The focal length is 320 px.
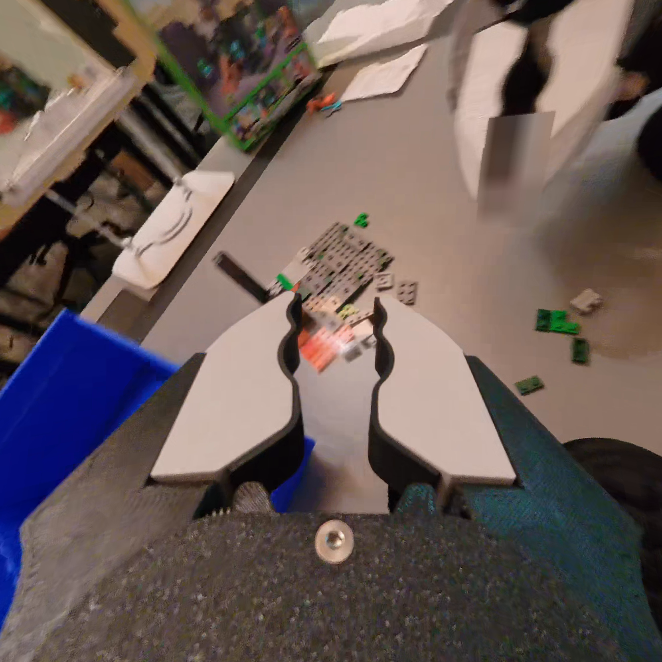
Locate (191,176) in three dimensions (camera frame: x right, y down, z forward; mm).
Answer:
(-253, -284, 586)

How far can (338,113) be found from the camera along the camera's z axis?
0.47 m

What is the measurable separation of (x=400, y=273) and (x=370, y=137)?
229 millimetres

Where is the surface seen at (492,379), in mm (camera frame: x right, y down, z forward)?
(43, 13, 85)

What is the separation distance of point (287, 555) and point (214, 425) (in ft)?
0.11

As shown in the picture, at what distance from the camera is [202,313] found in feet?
1.34

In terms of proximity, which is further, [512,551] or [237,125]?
[237,125]

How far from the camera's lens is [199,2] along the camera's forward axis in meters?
0.41

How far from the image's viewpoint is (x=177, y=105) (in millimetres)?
2944

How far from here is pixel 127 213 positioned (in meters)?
2.46

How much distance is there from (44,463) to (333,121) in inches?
21.87

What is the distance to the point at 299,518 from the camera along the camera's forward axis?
0.05 m

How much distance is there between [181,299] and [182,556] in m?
0.44

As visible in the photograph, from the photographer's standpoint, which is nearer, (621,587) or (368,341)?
(621,587)

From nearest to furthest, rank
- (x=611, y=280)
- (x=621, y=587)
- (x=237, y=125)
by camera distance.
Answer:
(x=621, y=587)
(x=611, y=280)
(x=237, y=125)

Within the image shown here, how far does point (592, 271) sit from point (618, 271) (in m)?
0.01

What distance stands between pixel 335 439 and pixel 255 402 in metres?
0.20

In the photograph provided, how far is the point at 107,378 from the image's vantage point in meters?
0.38

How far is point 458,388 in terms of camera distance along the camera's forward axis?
8.2 centimetres

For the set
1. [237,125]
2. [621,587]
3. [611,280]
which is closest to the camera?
[621,587]

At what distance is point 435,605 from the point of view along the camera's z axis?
4.4 centimetres

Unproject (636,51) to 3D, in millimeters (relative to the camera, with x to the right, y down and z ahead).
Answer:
(125, -114, 123)
